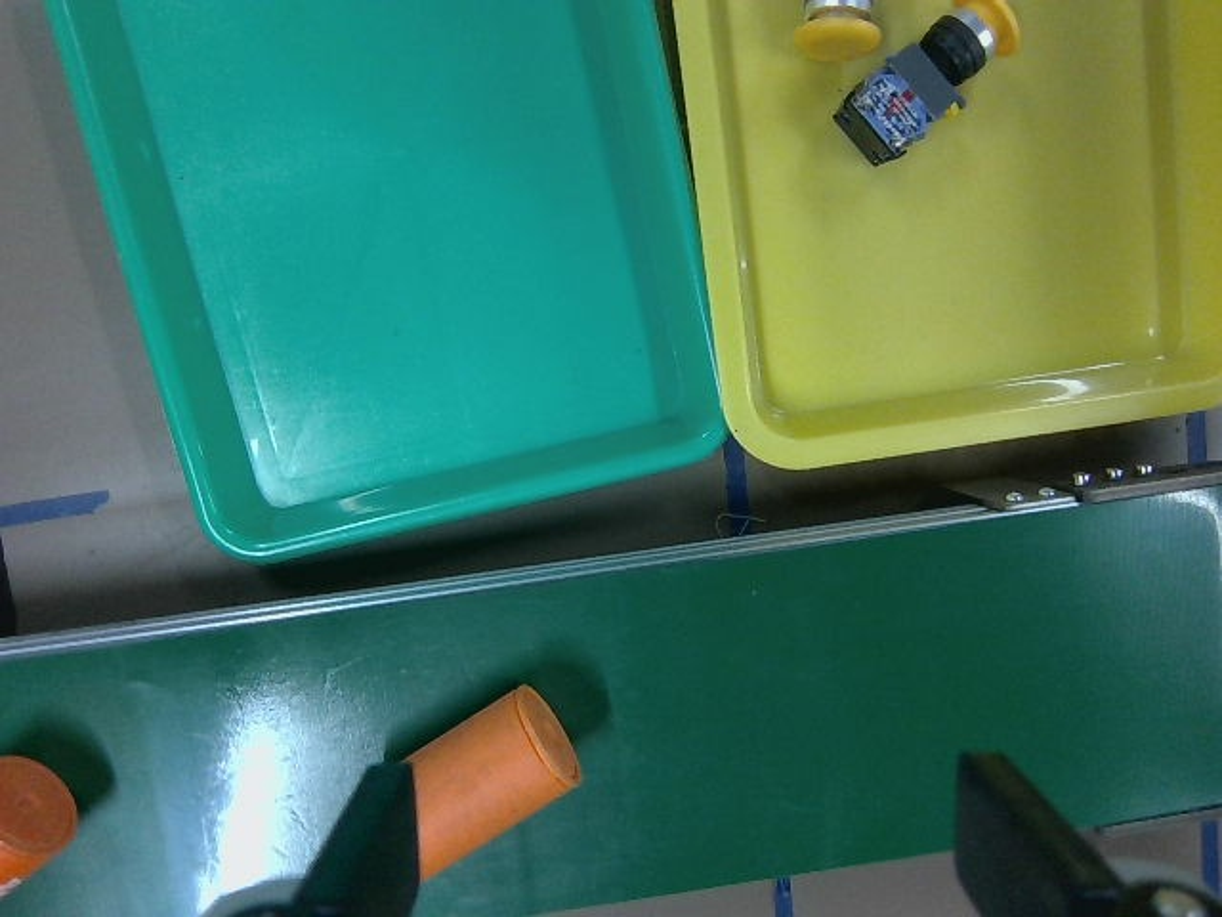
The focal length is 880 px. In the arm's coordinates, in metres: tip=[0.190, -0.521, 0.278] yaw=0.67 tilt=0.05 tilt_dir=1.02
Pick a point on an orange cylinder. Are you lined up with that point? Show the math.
Orange cylinder: pixel (506, 763)
Where the gripper would land: (622, 557)
Gap right in the image ~ -0.048 m
Gap up in the image ~ -0.077 m
Image right, in the arm's axes = (cos(yaw), sin(yaw)) = (cos(0.67), sin(0.67)) = (0.784, 0.621)
Image up, in the arm's axes = (-sin(yaw), cos(yaw)) = (-0.621, 0.784)
Move = gap right * image right + gap up * image up = -0.048 * (0.784, 0.621) + (-0.077) * (-0.621, 0.784) = (0.010, -0.090) m
Target = tip + move = (0.190, -0.521) + (0.010, -0.090) = (0.200, -0.611) m
Length of the move = sqrt(0.010**2 + (-0.090)**2) = 0.091 m
Lined up (within 0.02 m)? 0.091 >= 0.02, so no
